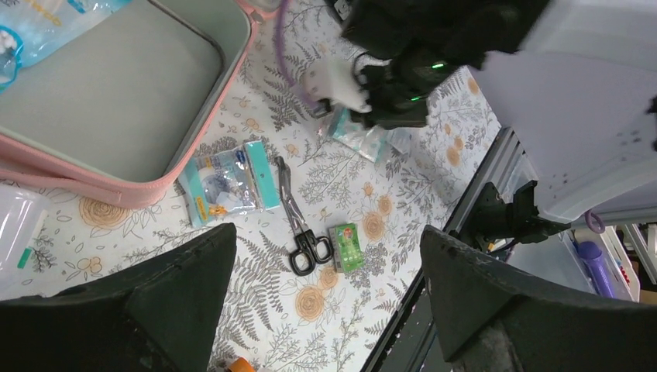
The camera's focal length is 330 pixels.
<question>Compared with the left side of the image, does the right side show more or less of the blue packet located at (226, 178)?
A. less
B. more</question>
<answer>A.</answer>
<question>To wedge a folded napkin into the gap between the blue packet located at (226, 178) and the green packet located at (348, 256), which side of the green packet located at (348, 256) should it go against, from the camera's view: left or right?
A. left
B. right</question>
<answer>A.</answer>
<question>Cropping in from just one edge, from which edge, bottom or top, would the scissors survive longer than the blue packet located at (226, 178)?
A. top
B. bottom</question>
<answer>A.</answer>
